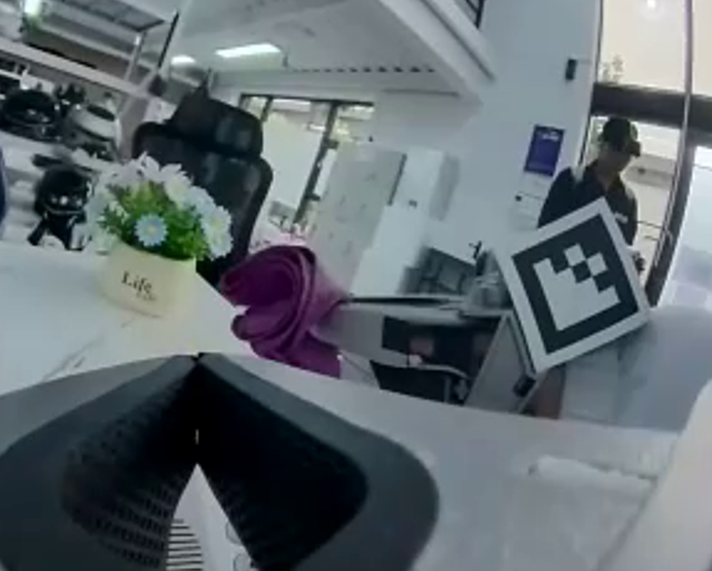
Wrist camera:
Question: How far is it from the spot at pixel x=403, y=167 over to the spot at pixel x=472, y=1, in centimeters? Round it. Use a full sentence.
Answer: The spot at pixel x=472, y=1 lies at a distance from the spot at pixel x=403, y=167 of about 193 centimeters.

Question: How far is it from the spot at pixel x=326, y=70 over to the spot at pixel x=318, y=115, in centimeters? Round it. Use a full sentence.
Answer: The spot at pixel x=318, y=115 lies at a distance from the spot at pixel x=326, y=70 of about 61 centimeters.

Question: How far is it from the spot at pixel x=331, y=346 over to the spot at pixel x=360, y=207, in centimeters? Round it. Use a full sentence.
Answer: The spot at pixel x=360, y=207 lies at a distance from the spot at pixel x=331, y=346 of about 397 centimeters.

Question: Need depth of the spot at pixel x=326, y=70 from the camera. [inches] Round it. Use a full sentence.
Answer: From the lens, the spot at pixel x=326, y=70 is about 173 inches away.

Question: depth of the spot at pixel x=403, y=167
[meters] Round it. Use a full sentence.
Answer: Measured from the camera, the spot at pixel x=403, y=167 is 3.92 meters away.

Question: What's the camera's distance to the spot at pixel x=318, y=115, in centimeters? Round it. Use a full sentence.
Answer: The camera is separated from the spot at pixel x=318, y=115 by 472 centimeters.

